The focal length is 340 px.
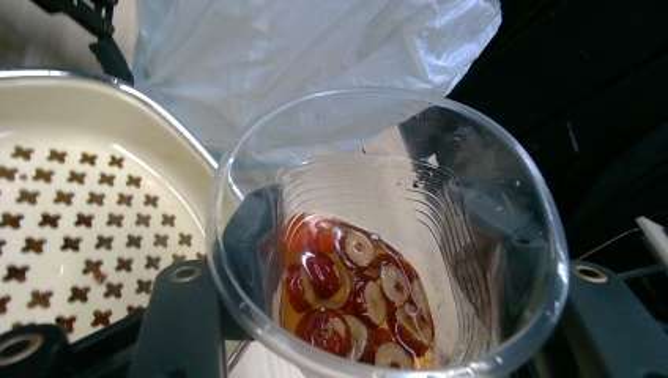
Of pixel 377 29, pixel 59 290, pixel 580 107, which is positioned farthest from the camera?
pixel 580 107

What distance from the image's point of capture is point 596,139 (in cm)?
143.9

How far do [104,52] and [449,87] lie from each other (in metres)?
0.26

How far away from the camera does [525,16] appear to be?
4.411 feet

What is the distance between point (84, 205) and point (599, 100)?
1.73 meters

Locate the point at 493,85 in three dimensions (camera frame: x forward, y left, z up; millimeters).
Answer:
(1508, -715, 461)

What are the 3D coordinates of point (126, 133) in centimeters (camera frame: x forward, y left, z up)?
(16.4, 9.9, 2.7)

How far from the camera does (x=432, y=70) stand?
22.0cm

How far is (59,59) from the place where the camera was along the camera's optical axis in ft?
0.92

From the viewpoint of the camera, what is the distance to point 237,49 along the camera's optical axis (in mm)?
195

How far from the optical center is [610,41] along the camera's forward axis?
126.0cm

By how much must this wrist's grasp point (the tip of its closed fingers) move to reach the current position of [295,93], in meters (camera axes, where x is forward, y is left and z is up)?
(0.106, 0.033, 0.070)

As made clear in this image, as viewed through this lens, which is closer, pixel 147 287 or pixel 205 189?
pixel 147 287

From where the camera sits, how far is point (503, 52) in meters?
1.43

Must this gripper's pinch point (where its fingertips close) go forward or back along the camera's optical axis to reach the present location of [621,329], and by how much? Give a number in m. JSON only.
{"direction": "back", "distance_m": 0.058}

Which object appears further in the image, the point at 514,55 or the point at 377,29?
the point at 514,55

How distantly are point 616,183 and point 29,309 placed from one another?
1.99 meters

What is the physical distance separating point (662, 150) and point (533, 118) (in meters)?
0.50

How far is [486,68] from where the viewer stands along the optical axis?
1487 millimetres

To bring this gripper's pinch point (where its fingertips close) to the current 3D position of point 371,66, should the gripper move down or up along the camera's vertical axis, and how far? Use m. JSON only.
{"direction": "up", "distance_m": 0.086}

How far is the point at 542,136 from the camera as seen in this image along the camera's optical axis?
152.6 centimetres

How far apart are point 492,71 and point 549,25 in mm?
251

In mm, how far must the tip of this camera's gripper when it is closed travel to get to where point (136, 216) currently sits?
109

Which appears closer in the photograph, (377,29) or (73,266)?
(73,266)

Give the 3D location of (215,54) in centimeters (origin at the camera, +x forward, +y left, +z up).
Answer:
(20.4, 7.1, 8.1)

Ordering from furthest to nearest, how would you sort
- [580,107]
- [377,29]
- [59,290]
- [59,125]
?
1. [580,107]
2. [377,29]
3. [59,125]
4. [59,290]

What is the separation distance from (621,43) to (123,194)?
168.1cm
